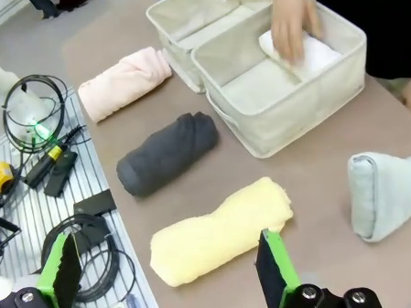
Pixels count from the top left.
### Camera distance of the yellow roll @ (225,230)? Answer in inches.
19.2 in.

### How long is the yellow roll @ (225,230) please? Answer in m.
0.241 m.

